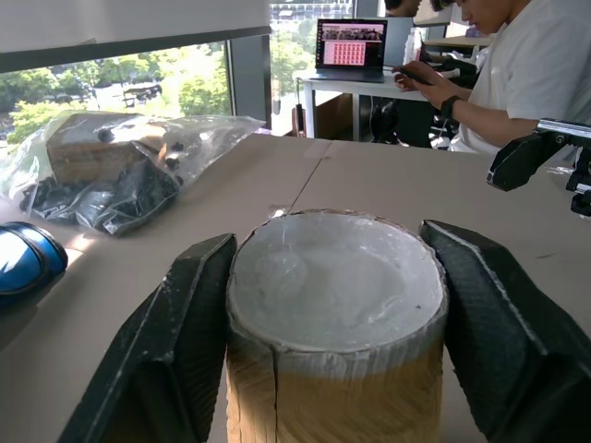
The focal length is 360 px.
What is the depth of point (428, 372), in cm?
7.7
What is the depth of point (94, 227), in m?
0.379
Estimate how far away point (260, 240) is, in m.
0.097
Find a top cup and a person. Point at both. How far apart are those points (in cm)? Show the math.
Top cup: pixel (336, 314), depth ≈ 7.7 cm
Person: pixel (527, 74), depth ≈ 77.2 cm
Offset in the image plane ≈ 60.5 cm
Depth offset = 77.2 − 7.7 = 69.5 cm
Distance = √(offset in the image plane² + depth offset²) = √(60.5² + 69.5²) = 92.1 cm
